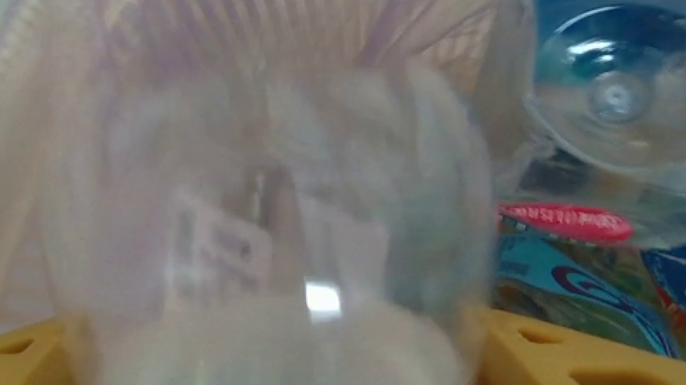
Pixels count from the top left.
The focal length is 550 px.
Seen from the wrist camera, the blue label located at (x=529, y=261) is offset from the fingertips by 8.0 centimetres right.
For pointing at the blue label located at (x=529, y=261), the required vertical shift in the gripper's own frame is down.
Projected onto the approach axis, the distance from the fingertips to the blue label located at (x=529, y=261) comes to 6.7 centimetres.
